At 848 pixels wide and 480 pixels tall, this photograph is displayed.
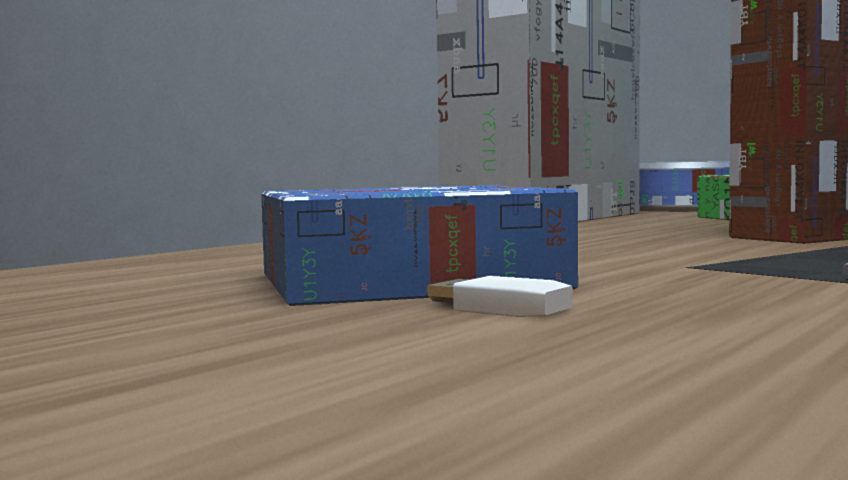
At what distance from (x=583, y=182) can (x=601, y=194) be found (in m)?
0.03

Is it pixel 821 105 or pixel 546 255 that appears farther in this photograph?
pixel 821 105

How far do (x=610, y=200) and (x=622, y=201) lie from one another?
0.02m

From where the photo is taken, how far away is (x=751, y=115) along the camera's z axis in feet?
1.31

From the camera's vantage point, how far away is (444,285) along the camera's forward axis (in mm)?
227

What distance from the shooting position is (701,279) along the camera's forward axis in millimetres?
273

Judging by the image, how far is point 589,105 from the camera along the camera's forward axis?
555 millimetres

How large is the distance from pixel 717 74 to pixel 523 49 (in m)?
2.65

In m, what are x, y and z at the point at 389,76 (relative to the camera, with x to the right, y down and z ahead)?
(-0.111, -0.524, 2.874)

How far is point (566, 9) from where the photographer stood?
0.53m

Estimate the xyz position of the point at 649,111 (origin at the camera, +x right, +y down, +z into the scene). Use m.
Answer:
(0.740, -0.422, 2.940)

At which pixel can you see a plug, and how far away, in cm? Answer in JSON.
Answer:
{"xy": [504, 296], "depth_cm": 21.3}

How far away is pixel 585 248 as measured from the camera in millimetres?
379

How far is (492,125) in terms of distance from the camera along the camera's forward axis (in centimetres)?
51.0

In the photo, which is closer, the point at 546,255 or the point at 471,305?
the point at 471,305

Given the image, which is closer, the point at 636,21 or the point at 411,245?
the point at 411,245

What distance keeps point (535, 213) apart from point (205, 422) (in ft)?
0.46

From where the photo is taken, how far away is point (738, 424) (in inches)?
4.83
